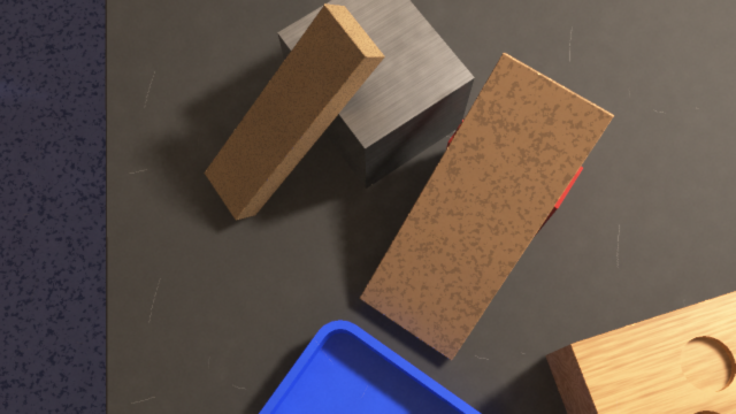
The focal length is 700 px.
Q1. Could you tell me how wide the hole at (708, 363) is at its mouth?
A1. Around 0.036 m.

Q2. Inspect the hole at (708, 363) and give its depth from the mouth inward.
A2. Around 0.006 m.

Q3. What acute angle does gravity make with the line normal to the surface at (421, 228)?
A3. Around 34 degrees.

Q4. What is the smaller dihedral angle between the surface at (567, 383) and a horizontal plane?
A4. Around 90 degrees.

